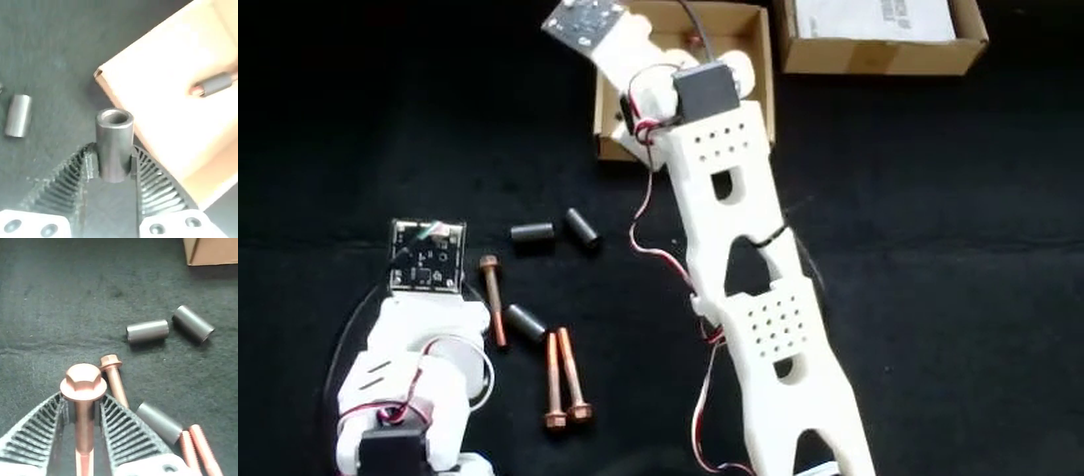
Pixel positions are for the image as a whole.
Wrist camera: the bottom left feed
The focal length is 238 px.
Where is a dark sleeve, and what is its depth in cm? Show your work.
Location: (160, 421)
Edge pixels: (138, 408), (178, 437)
Apparent size = √((178 − 138)² + (437 − 408)²) = 49 px
Actual size ≈ 3.5 cm
Depth = focal length × actual size ÷ apparent size = 238 × 3.5 ÷ 49 = 17.0 cm
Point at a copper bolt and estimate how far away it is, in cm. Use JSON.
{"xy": [82, 432], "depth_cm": 12.9}
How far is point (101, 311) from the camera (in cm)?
23.7
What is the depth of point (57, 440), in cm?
10.0
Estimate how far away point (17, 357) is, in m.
0.219
